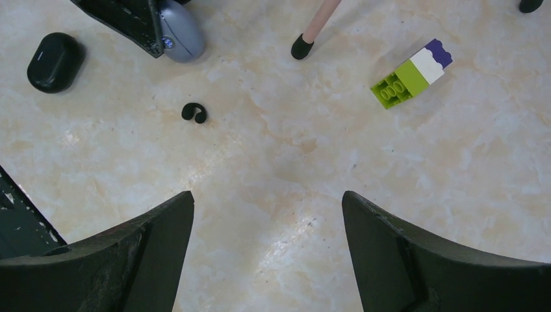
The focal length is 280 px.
Relative to the gripper, is the black charging case @ (58, 58) on the left?
Options: No | Yes
Yes

How far am I from the seated earbud @ (188, 112), measured at the fingertips?
Options: 198 mm | 116 mm
198 mm

What's the camera depth reading for the black charging case @ (58, 58)?
Options: 291 mm | 64 mm | 30 mm | 136 mm
291 mm

